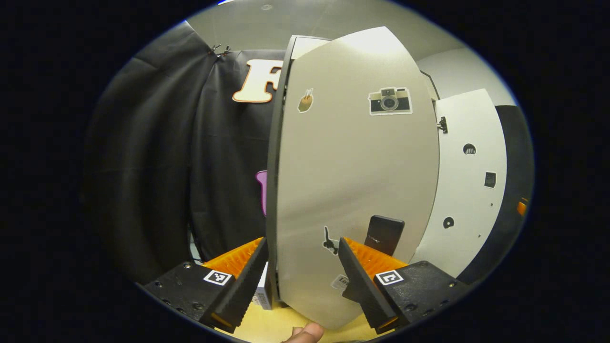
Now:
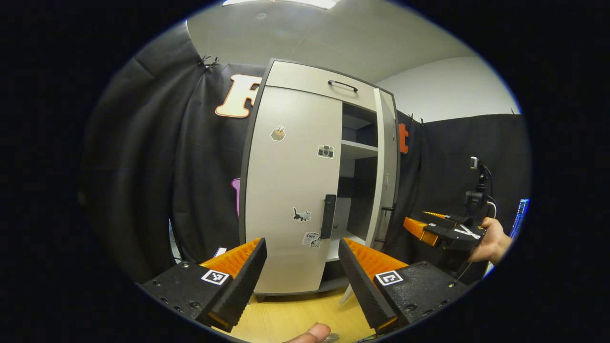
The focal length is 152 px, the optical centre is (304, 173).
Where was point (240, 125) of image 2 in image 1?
[263, 111]
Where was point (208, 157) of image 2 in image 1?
[229, 149]
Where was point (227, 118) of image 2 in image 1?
[248, 105]
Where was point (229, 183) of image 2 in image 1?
[254, 176]
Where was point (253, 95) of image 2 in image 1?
[274, 78]
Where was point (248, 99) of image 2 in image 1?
[268, 83]
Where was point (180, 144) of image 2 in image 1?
[195, 136]
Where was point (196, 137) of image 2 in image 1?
[213, 128]
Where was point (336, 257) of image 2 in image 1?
hidden
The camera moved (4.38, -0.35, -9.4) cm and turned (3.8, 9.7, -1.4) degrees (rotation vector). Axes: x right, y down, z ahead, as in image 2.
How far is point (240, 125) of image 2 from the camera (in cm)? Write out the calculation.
Match in image 1: (263, 111)
Lens distortion: too large to triangulate
Depth ≈ 67.0 cm
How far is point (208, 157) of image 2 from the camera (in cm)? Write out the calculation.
Match in image 1: (229, 149)
Lens distortion: too large to triangulate
Depth ≈ 63.1 cm
